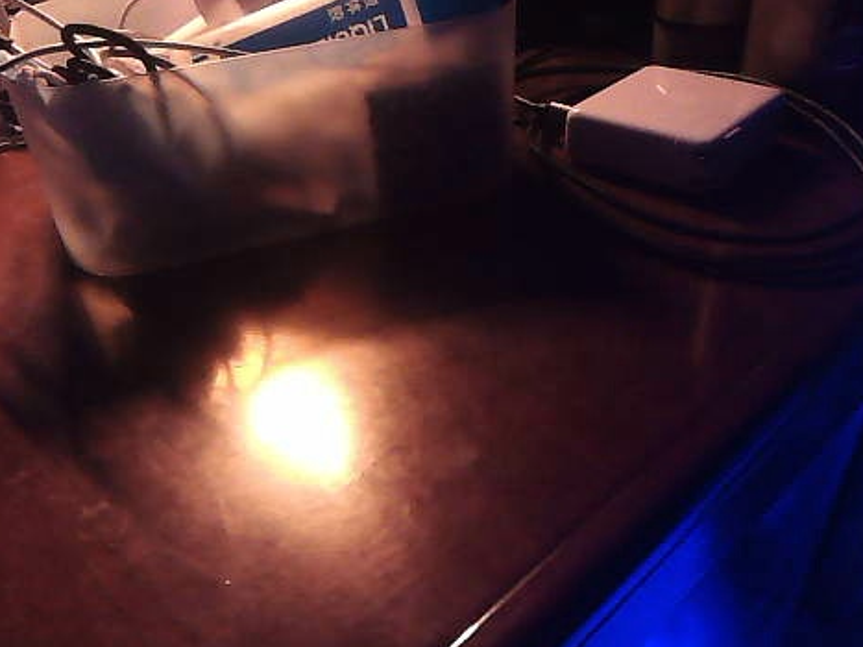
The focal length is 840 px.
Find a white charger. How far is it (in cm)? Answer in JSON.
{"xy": [668, 126], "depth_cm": 39.2}
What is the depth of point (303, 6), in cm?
36.6
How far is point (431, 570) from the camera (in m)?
0.232
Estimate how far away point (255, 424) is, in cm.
28.7
